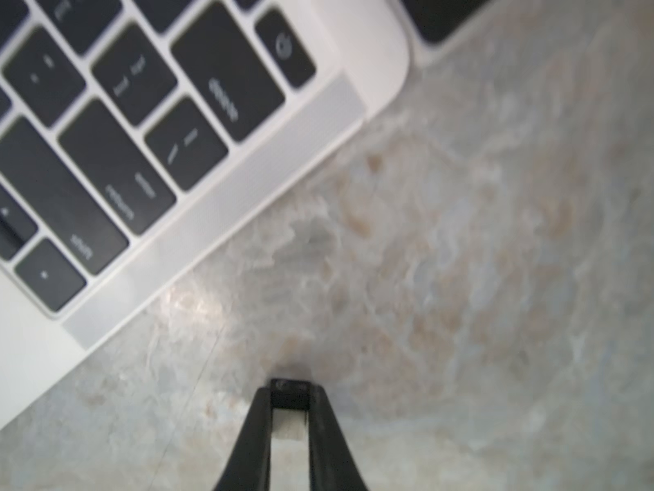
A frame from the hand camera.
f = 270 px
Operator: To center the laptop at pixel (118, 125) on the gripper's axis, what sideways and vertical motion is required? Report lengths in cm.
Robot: You'd move 4.6 cm to the left and 8.2 cm up.
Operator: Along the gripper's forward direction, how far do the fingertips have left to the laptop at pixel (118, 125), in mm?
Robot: Looks like 13 mm.
